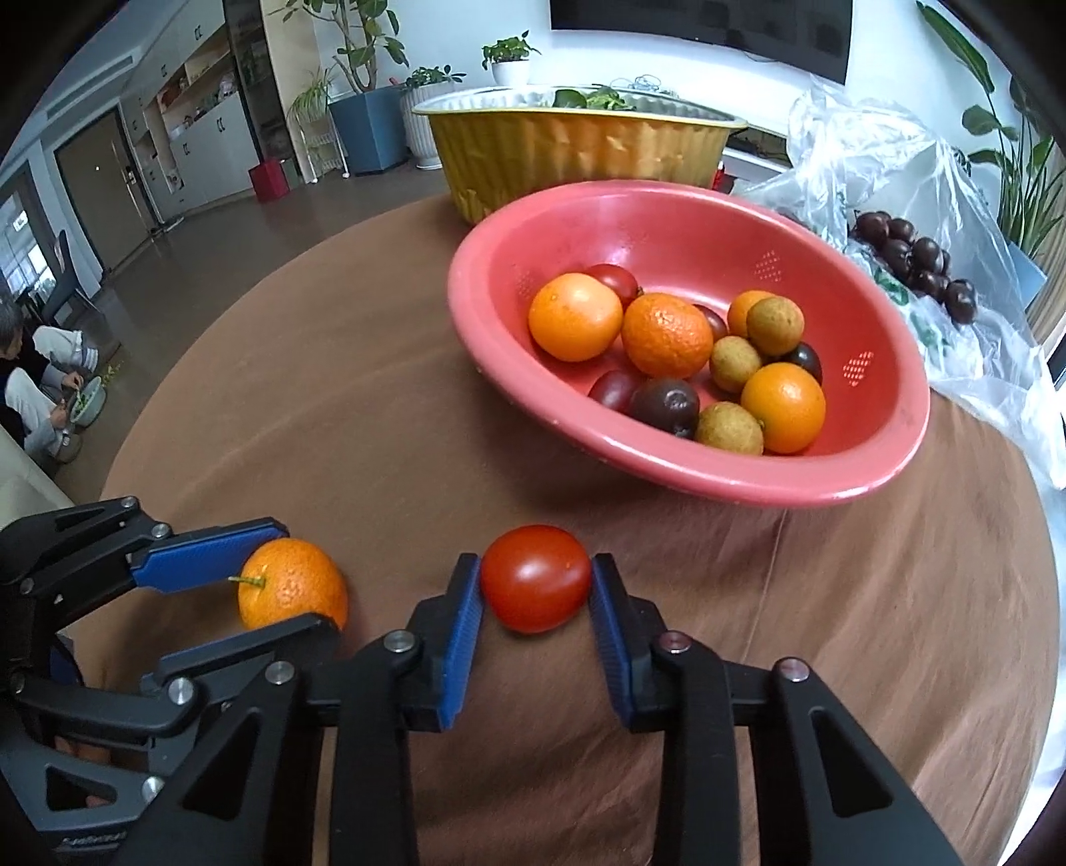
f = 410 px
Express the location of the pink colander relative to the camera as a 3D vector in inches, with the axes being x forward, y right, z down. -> (3.4, 1.1, 0.0)
